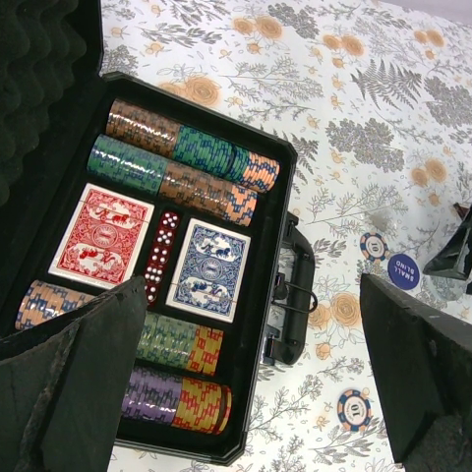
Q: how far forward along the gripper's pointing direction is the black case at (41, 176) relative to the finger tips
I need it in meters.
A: 0.159m
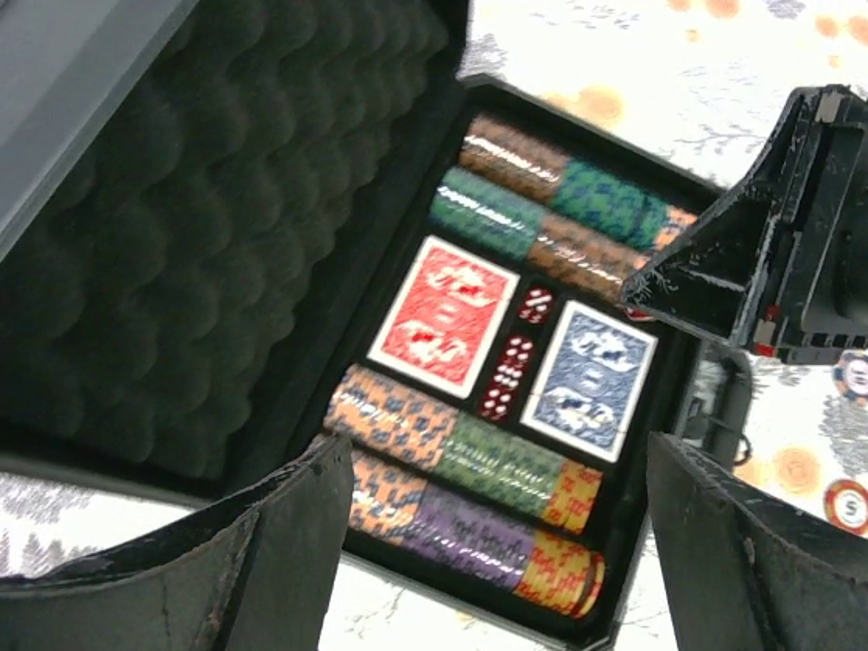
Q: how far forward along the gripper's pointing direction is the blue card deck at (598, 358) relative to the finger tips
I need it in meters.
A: 0.184m
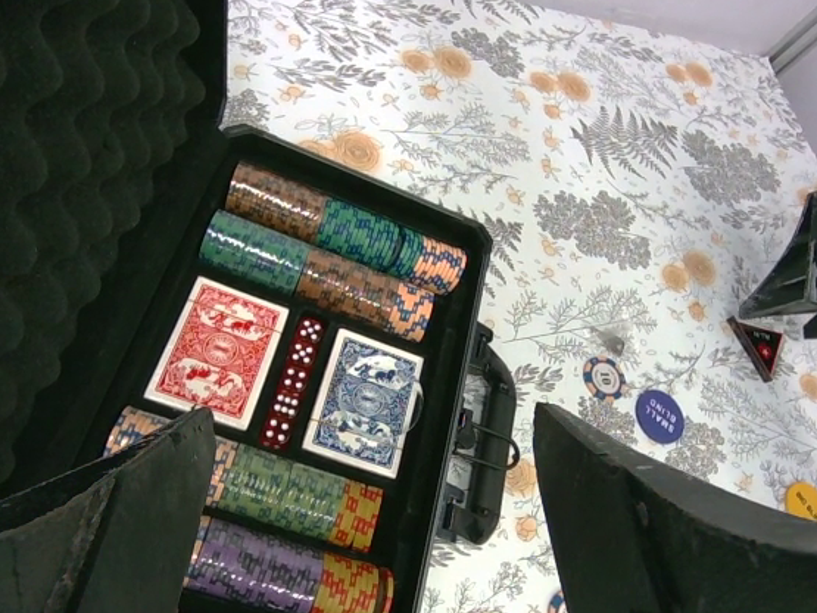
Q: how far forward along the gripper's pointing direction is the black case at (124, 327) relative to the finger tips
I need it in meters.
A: 0.143m
